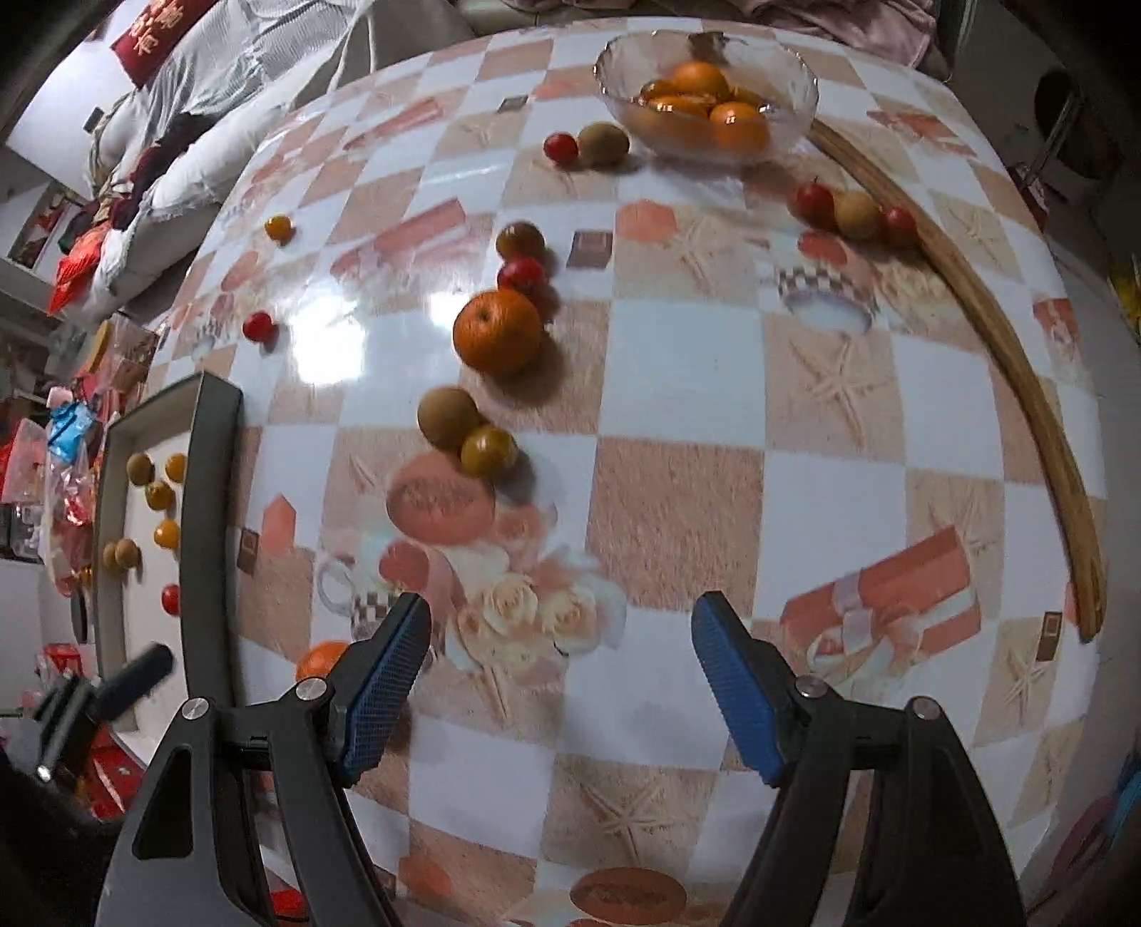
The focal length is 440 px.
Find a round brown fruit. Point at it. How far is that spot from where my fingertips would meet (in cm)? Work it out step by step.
Where the fingertips would meet: pixel (563, 607), depth ≈ 12.9 cm
Round brown fruit: pixel (449, 416), depth ≈ 16.4 cm
Ahead = object depth − fingertip depth = 16.4 − 12.9 = 3.5 cm
Right of the fingertips ≈ -4.3 cm
Down from the fingertips ≈ -6.3 cm
Straight-line distance = √(ahead² + right² + down²) = √(3.5² + (-4.3)² + (-6.3)²) = 8.4 cm
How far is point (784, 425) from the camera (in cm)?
15.4
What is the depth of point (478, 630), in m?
0.17
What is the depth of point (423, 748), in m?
0.16
